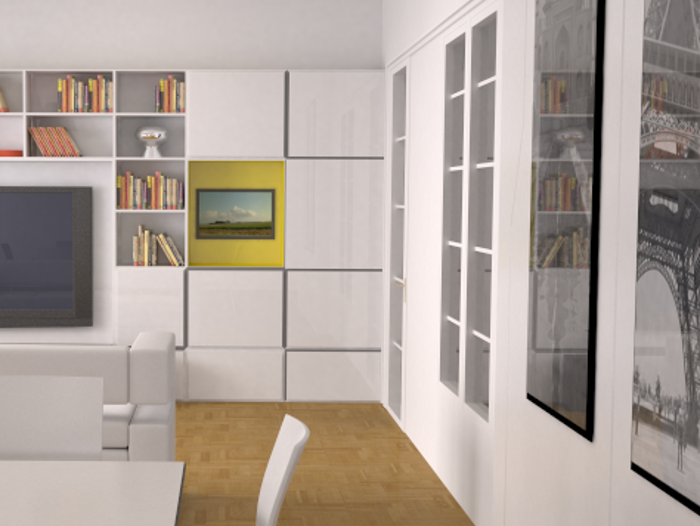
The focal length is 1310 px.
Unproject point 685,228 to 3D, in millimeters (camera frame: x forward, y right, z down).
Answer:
(2966, 729, -75)

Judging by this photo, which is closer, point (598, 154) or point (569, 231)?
point (598, 154)

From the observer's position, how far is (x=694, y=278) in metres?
2.91

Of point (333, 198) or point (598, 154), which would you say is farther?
point (333, 198)

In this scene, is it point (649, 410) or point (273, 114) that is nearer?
point (649, 410)

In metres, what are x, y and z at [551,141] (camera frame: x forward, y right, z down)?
(4.16, 0.62, -0.38)

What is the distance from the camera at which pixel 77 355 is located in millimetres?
5906

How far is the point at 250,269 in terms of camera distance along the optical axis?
32.1ft

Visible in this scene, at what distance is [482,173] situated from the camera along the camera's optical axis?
6.43 meters

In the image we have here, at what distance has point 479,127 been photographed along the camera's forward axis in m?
6.52

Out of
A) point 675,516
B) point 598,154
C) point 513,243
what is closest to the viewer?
point 675,516

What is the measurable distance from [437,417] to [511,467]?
2642 millimetres

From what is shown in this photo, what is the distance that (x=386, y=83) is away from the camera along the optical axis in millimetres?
9598

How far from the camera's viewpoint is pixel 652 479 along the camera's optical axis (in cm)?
320

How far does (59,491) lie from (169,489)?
12.2 inches

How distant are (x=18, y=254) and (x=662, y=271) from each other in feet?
24.4

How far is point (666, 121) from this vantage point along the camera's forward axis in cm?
310

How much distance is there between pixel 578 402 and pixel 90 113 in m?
6.51

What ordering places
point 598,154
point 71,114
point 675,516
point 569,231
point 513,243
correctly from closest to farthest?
point 675,516, point 598,154, point 569,231, point 513,243, point 71,114

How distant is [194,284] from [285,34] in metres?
2.05

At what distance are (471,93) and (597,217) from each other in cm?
292

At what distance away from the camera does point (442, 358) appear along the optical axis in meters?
7.35

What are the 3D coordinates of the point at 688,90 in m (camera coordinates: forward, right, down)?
(2.96, 0.73, -0.37)
